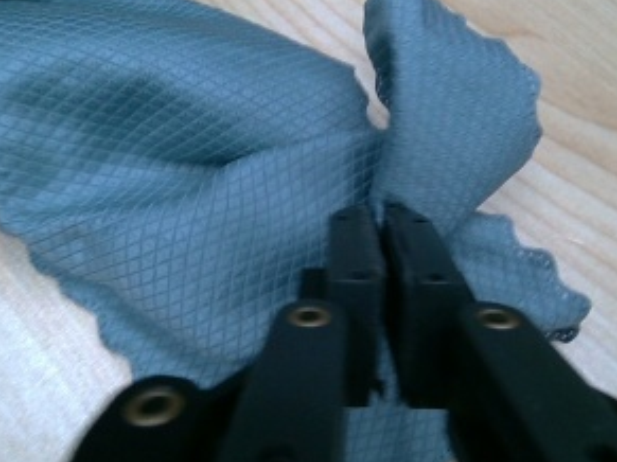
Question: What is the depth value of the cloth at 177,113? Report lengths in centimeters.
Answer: approx. 9.6 cm

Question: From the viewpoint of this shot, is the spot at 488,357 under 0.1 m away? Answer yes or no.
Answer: yes

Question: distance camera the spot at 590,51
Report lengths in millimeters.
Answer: approx. 152 mm

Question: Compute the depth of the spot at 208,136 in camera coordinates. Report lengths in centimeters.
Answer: approx. 9.8 cm

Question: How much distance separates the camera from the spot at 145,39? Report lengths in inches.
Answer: approx. 3.8 in

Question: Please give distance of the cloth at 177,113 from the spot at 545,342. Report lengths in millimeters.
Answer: approx. 80 mm

